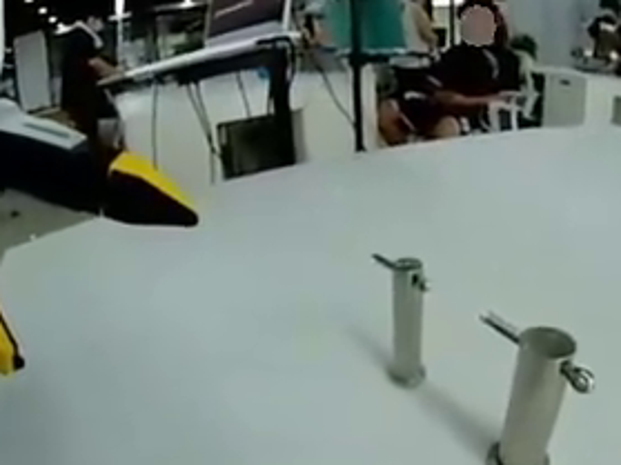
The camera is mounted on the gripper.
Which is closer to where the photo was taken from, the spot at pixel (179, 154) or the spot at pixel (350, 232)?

The spot at pixel (350, 232) is the nearer one.

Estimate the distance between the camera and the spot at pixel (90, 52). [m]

Somewhere near 2.97 metres.

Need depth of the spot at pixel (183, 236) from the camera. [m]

0.43 metres or so.

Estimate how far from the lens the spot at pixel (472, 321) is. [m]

Around 0.26 metres.

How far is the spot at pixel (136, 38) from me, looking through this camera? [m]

It's roughly 4.56 metres from the lens.

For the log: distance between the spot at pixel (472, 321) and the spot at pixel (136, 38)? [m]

Around 5.19 metres, point to point.

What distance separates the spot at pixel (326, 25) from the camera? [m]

1.97 metres.

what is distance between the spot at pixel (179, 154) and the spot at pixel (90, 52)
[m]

Best guess: 1.75 metres.

